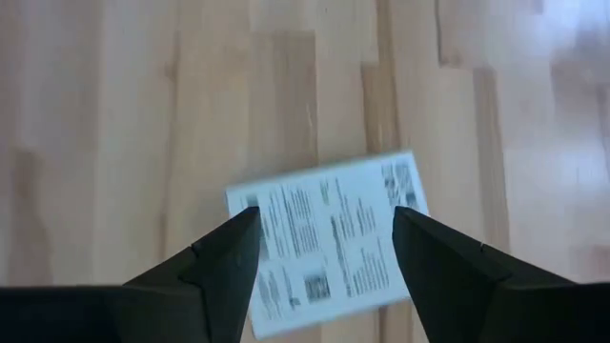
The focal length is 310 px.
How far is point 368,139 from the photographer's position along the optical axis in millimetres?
207

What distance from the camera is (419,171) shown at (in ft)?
0.684

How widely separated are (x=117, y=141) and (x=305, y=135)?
0.116 m

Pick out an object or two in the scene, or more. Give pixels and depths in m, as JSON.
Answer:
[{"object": "packet", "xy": [329, 242], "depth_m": 0.181}]

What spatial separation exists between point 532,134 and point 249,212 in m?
0.220

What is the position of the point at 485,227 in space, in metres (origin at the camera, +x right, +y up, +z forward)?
(0.123, -0.039, 0.209)

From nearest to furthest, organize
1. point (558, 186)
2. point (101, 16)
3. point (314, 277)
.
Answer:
1. point (314, 277)
2. point (101, 16)
3. point (558, 186)

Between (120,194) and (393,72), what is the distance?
192 millimetres

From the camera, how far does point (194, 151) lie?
19.5cm

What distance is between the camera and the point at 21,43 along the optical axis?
0.626 feet

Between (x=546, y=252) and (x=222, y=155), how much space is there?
22.7 cm

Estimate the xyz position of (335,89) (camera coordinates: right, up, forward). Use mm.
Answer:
(22, 54, 209)

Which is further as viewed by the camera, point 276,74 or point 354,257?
point 276,74

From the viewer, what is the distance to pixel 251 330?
18.5cm

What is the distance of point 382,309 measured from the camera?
0.196 m

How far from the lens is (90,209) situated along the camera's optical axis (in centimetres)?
18.5

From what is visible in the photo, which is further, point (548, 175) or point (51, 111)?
point (548, 175)

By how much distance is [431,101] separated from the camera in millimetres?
215
